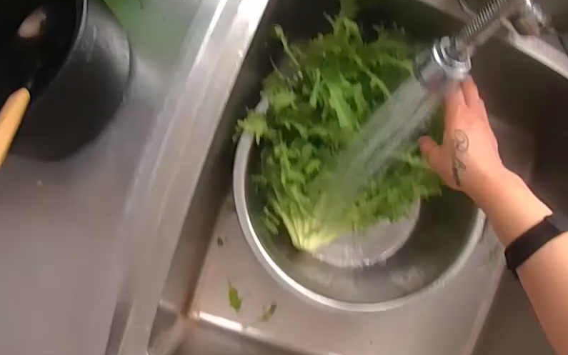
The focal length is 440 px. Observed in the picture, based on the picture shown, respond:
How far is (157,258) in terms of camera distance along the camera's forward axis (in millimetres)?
452

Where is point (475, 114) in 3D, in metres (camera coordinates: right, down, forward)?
(0.202, -0.075, 0.439)

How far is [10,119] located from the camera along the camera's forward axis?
0.31 meters

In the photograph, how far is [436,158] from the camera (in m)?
0.44

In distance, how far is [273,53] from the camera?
2.025ft

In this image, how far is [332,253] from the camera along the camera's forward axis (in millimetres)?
714

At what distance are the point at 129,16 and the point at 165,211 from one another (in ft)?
0.87

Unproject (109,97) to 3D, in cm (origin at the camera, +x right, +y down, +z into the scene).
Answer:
(-20.6, -10.3, 49.7)

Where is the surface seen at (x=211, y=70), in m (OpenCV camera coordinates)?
(-0.079, -0.121, 0.476)

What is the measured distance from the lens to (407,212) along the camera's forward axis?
0.71 metres

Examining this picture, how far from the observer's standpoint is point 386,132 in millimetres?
486

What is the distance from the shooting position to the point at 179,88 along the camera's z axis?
0.46 m

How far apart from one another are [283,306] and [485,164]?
43.4 cm

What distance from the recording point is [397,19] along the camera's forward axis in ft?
1.88
